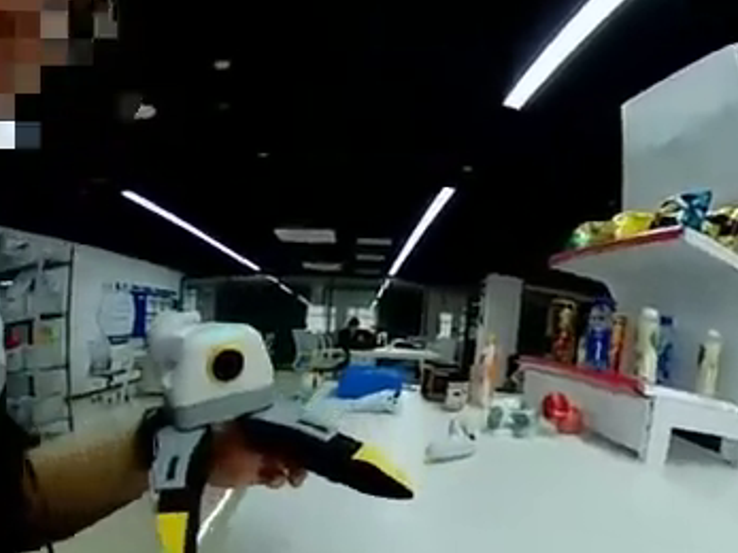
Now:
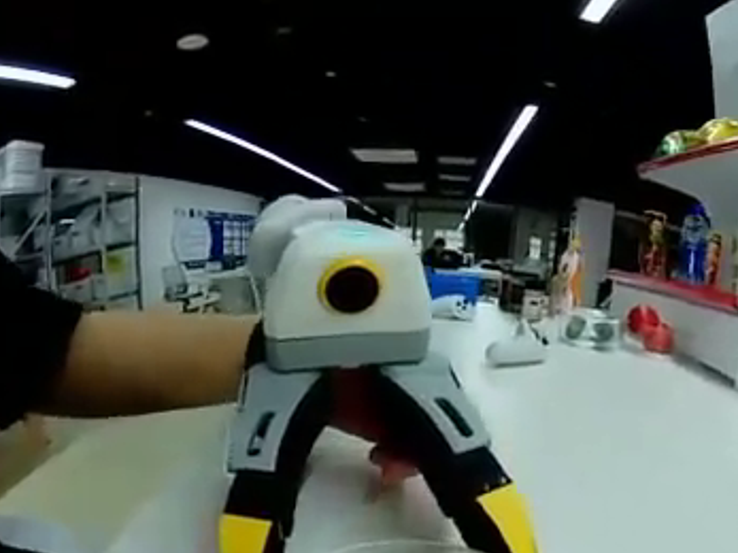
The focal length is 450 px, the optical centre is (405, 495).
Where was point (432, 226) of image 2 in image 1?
[346, 304]
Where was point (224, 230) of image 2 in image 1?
[147, 305]
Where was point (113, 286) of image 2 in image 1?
[43, 357]
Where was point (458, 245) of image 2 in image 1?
[371, 324]
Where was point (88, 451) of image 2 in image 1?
hidden
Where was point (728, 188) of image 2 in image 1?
[632, 275]
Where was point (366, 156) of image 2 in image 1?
[287, 236]
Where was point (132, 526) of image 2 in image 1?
out of view
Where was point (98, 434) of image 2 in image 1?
hidden
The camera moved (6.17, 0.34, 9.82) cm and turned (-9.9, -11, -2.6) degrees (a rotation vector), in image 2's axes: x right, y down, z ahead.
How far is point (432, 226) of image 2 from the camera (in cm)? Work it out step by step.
In image 1: (346, 304)
Lens distortion: too large to triangulate
Estimated depth ~ 581.2 cm
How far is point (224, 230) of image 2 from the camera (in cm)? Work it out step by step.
In image 1: (147, 305)
Lens distortion: too large to triangulate
Estimated depth ~ 554.6 cm
